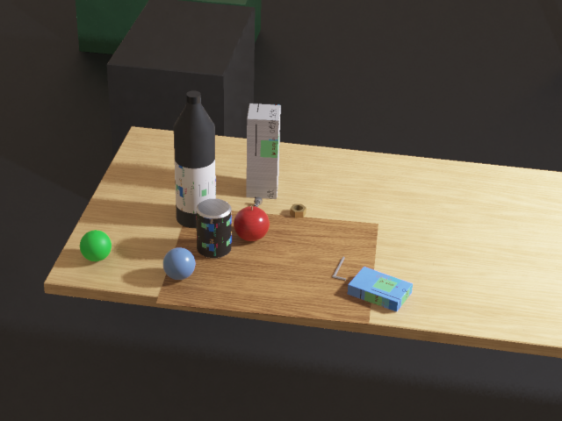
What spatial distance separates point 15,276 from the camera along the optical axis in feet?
12.77

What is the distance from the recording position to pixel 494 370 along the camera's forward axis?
3.56 m

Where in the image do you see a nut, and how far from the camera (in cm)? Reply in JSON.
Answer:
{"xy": [298, 210], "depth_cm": 258.5}

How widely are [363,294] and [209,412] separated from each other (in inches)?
46.29

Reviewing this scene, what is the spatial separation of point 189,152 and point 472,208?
26.62 inches

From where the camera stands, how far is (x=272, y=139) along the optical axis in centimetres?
256.8

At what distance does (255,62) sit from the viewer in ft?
17.31

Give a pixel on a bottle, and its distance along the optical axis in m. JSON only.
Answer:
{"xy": [193, 160], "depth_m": 2.449}

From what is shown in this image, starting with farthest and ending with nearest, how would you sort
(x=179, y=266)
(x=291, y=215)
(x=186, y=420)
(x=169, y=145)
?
(x=186, y=420) > (x=169, y=145) > (x=291, y=215) > (x=179, y=266)

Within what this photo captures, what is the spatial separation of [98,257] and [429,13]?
371.7cm

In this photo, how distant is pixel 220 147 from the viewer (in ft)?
9.32

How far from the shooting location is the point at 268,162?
8.534 ft

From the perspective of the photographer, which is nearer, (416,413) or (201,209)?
(201,209)

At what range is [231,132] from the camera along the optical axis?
13.447ft

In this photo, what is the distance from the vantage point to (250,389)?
11.346ft

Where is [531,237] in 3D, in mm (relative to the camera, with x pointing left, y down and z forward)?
(-554, 59, 2554)

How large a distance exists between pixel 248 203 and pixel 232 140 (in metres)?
0.28

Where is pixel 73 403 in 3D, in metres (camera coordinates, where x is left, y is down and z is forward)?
(0.609, 0.568, 3.389)

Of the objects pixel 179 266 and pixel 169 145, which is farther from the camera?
pixel 169 145
